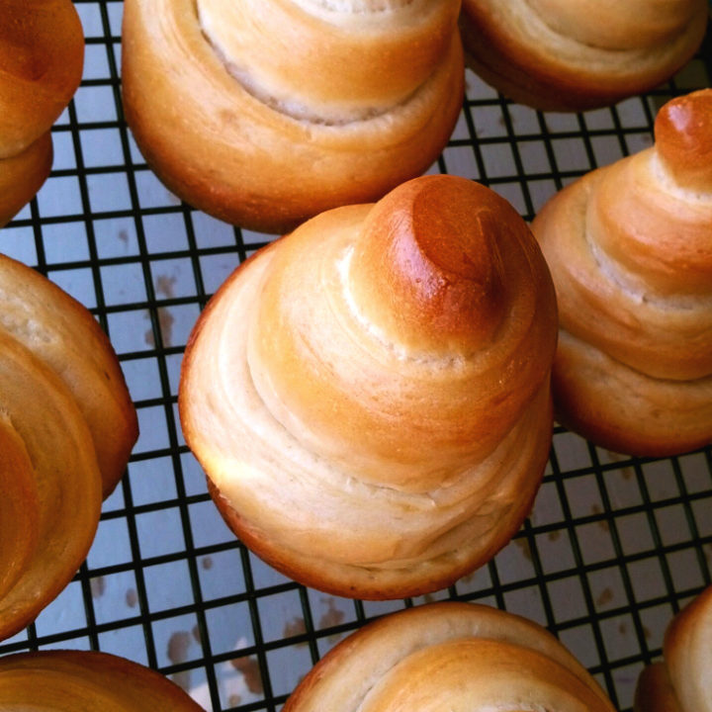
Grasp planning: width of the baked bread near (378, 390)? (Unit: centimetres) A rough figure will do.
8 cm
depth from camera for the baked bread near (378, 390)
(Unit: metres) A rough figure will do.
0.30 m
